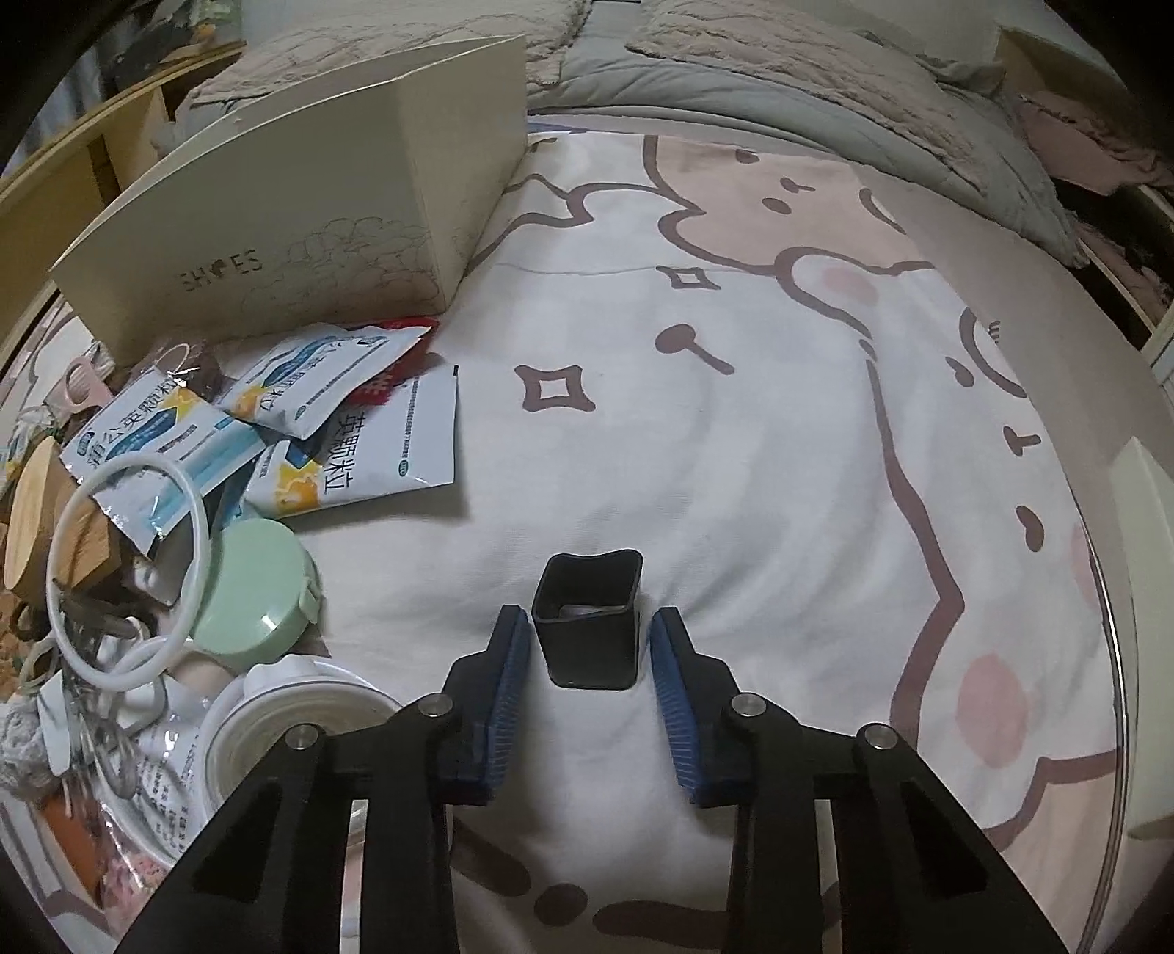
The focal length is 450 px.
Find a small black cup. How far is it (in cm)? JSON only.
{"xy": [585, 601], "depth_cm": 11.6}
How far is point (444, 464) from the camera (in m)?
0.130
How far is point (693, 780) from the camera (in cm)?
6.7
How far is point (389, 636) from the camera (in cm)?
11.5
